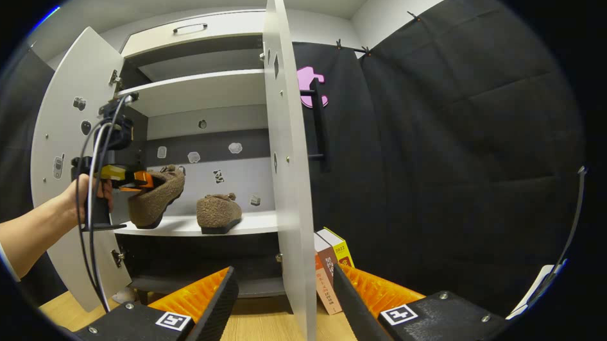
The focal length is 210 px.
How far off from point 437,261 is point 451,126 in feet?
2.096

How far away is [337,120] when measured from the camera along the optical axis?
92.6 centimetres

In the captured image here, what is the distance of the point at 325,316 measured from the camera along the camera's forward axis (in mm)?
451

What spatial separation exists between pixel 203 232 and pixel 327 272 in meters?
0.331

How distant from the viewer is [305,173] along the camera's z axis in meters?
0.217

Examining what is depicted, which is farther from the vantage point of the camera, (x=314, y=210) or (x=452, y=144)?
(x=314, y=210)

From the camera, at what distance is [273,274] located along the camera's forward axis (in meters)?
0.524

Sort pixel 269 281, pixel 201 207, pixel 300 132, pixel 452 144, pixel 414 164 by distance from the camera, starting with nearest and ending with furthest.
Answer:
pixel 300 132
pixel 201 207
pixel 269 281
pixel 452 144
pixel 414 164

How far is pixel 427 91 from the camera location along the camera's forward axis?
2.323 feet

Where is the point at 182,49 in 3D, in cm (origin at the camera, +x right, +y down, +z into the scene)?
(-34.2, -41.4, 42.5)

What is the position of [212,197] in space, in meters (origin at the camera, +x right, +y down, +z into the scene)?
(-0.198, 0.066, 0.410)

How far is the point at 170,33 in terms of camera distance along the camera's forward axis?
1.226 feet

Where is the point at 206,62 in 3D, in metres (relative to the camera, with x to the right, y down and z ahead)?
(-0.318, -0.423, 0.550)

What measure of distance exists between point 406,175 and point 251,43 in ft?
2.823

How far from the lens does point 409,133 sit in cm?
83.4

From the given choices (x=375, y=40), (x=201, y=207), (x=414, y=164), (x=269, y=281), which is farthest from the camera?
(x=375, y=40)

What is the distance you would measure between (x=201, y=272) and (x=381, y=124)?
1057 millimetres

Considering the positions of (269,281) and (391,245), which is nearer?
(269,281)

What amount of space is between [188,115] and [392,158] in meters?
0.949

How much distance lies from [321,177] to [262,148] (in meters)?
0.291

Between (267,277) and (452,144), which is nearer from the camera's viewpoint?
(267,277)

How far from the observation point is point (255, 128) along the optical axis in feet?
2.639

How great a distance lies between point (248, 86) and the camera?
571 millimetres
